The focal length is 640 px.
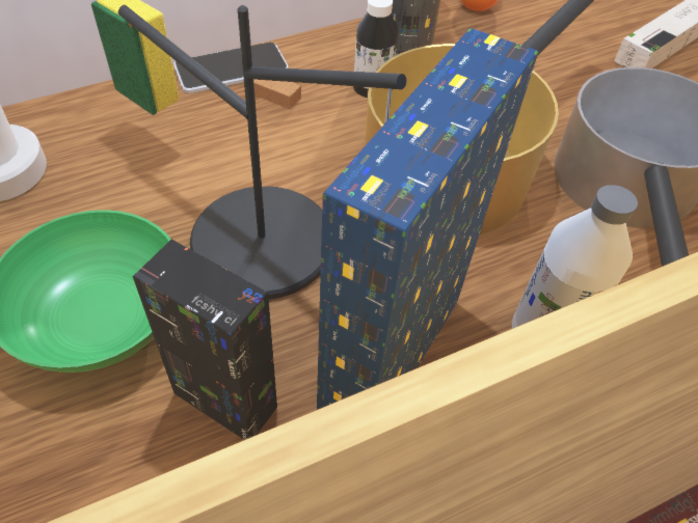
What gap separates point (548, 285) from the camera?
1.853ft

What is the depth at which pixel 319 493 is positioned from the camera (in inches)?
11.29

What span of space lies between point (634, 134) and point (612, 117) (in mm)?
40

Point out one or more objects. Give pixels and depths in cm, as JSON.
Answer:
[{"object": "box", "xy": [278, 91], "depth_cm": 83.4}]

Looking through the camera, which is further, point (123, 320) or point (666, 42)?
point (666, 42)

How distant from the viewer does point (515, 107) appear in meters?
0.452

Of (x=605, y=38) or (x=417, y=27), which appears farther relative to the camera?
(x=605, y=38)

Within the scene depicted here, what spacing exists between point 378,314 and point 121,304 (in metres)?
0.347

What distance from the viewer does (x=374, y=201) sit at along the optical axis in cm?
34.1

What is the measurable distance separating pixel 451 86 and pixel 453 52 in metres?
0.037

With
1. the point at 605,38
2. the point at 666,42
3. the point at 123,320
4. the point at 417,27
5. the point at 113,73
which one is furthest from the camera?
the point at 605,38

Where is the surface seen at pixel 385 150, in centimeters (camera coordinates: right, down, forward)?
(2.1, -6.3, 36.6)

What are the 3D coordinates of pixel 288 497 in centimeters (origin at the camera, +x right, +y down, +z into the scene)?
(-2.6, 10.1, 27.2)

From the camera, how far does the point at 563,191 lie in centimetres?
77.5

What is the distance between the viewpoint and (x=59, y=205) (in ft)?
2.366

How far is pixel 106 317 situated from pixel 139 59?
26.2cm

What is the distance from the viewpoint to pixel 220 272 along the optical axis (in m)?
0.449

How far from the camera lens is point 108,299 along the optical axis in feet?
2.102
